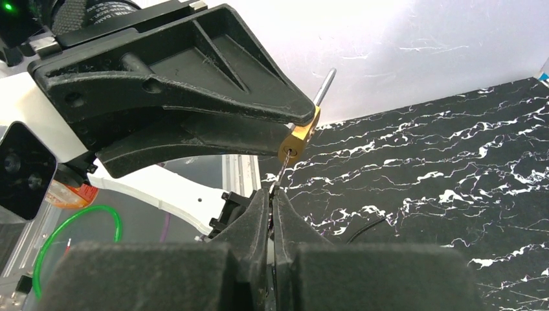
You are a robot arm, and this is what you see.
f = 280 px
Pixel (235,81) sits 146 mm from the camera.
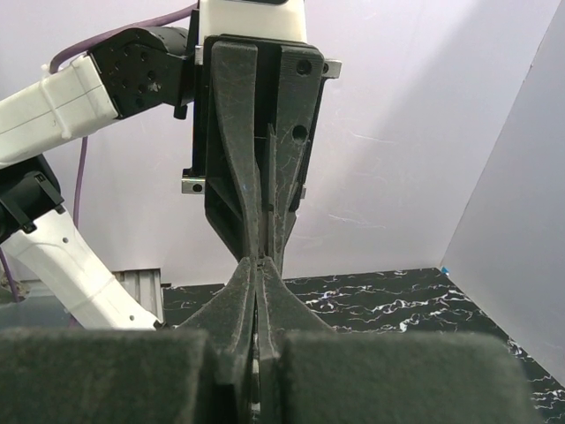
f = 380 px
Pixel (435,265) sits 1050 mm from the camera.
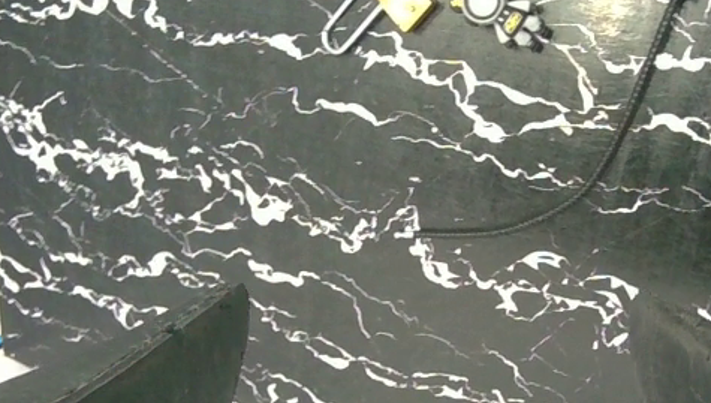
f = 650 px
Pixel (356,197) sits 467 mm from the camera.
